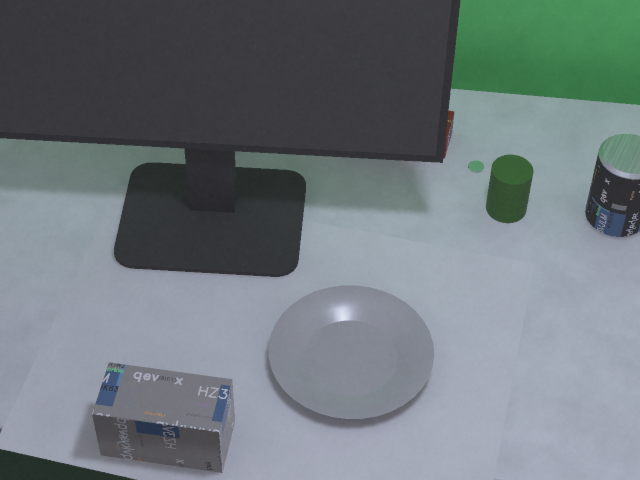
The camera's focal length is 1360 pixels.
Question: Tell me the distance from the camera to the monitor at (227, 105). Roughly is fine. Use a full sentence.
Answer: The camera sees the monitor at (227, 105) at a depth of 5 ft.

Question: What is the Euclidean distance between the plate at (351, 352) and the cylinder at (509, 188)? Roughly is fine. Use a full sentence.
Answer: The estimated distance from the cylinder at (509, 188) to the plate at (351, 352) is 1 ft.

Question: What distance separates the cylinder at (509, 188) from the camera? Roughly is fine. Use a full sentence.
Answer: Along the camera's viewing axis, the cylinder at (509, 188) is 5 ft out.

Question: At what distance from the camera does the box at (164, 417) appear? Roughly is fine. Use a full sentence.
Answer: The camera is separated from the box at (164, 417) by 5 ft.

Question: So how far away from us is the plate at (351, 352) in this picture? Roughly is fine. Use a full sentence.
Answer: The estimated depth of the plate at (351, 352) from the camera is 5 ft.

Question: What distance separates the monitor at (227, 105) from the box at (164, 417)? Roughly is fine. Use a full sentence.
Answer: The distance from the monitor at (227, 105) to the box at (164, 417) is 1 ft.

